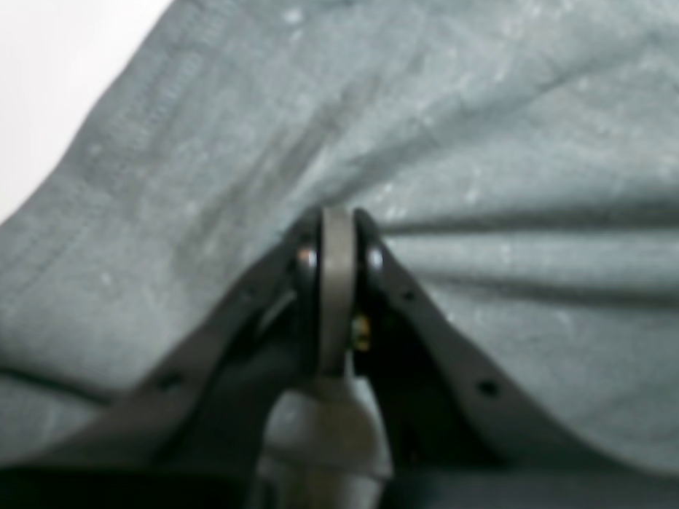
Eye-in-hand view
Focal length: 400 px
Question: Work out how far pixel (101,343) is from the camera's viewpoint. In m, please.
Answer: ~0.129 m

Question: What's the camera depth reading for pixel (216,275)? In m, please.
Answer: ~0.142 m

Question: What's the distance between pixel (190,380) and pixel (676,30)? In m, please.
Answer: ~0.223 m

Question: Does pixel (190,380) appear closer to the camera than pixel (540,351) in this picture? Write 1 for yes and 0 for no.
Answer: 1

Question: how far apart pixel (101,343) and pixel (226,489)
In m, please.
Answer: ~0.113 m

